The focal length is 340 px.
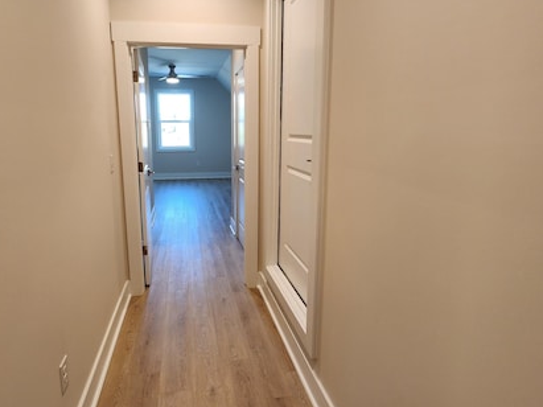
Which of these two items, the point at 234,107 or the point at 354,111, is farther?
the point at 234,107

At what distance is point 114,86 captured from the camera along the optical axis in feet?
7.31

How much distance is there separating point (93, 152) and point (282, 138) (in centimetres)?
120

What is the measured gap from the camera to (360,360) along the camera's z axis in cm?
130

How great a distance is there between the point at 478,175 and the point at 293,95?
4.70 feet

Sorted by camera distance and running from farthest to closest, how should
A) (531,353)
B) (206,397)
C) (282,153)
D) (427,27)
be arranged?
1. (282,153)
2. (206,397)
3. (427,27)
4. (531,353)

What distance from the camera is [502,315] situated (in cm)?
74

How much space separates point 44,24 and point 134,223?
160 cm

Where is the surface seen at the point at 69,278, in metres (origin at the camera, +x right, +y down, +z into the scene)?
(-0.82, 0.30, 1.32)

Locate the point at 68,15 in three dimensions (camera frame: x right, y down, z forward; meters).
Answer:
(-0.87, -0.80, 1.33)

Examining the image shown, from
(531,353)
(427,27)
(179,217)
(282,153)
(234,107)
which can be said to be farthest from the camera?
(179,217)

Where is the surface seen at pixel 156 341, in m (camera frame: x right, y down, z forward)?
(-0.72, 0.85, 2.09)

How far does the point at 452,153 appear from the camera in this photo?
83 centimetres

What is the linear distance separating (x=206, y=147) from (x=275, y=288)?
6.51 m

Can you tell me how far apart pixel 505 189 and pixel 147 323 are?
219 centimetres

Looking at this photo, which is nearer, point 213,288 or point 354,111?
point 354,111

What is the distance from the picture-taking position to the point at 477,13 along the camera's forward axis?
743 millimetres

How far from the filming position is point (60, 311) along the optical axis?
122 cm

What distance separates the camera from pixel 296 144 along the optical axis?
2036 millimetres

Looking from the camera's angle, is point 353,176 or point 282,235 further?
point 282,235

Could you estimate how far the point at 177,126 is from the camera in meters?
8.10

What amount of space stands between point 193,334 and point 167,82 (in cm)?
663

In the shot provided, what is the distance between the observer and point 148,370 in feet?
6.07
